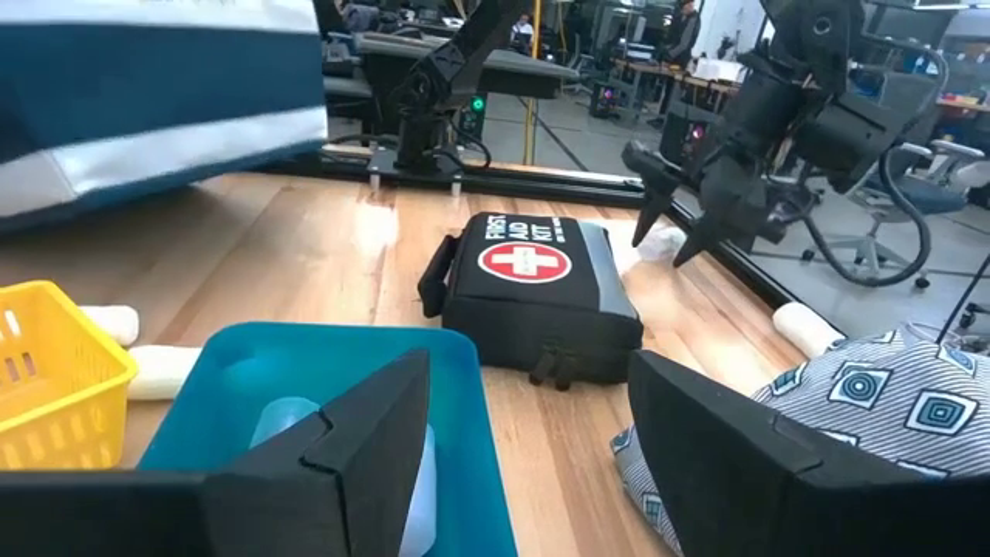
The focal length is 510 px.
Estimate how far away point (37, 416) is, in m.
0.197
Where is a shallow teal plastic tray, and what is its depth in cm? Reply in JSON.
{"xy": [266, 362], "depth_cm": 25.7}
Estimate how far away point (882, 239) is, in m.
3.300
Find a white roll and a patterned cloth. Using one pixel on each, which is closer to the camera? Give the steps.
White roll: at (166, 362), depth ~ 28.2 cm
Patterned cloth: at (891, 393), depth ~ 19.9 cm
Depths: 19.9 < 28.2
Closer to the camera: patterned cloth
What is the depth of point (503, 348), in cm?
33.8
